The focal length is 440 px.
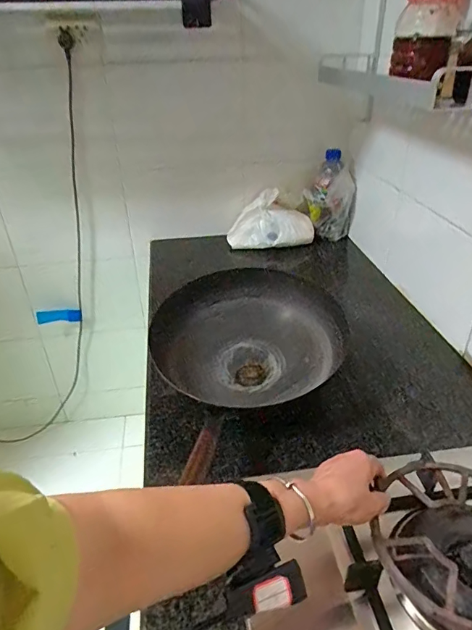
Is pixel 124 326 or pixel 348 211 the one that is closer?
pixel 348 211

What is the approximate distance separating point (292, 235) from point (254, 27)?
0.484 metres

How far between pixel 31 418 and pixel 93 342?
355 mm

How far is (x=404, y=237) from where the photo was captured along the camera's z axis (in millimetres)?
1099

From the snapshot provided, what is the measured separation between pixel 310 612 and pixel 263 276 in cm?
52.0

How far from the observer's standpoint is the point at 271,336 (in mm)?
806

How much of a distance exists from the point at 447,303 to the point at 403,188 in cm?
30.0

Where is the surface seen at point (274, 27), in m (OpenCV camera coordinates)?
(0.089, -0.674, 1.040)

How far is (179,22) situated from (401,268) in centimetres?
79.4

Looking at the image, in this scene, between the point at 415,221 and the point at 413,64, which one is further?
the point at 415,221

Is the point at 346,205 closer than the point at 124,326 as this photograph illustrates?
Yes

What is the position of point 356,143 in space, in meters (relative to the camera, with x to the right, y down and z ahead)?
(0.295, -0.418, 1.083)

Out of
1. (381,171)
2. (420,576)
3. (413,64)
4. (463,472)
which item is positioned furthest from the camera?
(381,171)

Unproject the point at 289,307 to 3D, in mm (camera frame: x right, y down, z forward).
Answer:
(99, -14, 812)

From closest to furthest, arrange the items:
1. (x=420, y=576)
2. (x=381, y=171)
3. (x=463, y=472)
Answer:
(x=420, y=576) < (x=463, y=472) < (x=381, y=171)

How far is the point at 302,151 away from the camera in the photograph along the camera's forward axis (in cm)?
144.4

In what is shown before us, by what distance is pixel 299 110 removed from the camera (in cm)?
132.6

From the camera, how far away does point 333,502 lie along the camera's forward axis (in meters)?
0.397

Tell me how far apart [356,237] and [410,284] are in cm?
18.7

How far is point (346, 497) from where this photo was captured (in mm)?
404

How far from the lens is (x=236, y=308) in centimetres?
82.0

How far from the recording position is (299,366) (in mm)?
764

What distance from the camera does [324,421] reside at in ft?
2.099
